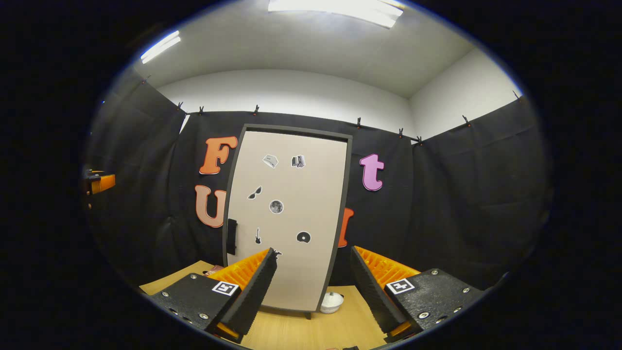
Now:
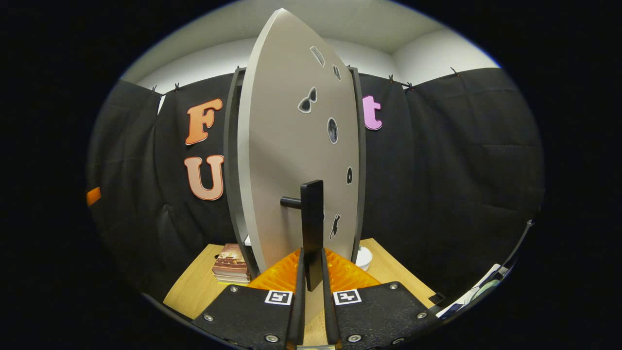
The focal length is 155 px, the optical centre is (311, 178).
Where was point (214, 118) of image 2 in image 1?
[227, 155]
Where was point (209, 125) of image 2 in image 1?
[222, 161]
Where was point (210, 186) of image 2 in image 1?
[213, 215]
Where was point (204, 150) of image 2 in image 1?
[213, 182]
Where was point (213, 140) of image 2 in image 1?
[223, 175]
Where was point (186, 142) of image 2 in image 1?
[200, 170]
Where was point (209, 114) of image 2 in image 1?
[224, 150]
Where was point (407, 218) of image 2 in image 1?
hidden
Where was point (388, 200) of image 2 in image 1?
hidden
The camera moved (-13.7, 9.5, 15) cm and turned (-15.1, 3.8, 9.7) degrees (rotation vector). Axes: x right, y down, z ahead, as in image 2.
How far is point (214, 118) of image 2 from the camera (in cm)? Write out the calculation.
In image 1: (227, 155)
Lens distortion: too large to triangulate
Depth: about 67.9 cm
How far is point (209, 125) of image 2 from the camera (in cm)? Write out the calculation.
In image 1: (222, 161)
Lens distortion: too large to triangulate
Depth: about 68.6 cm
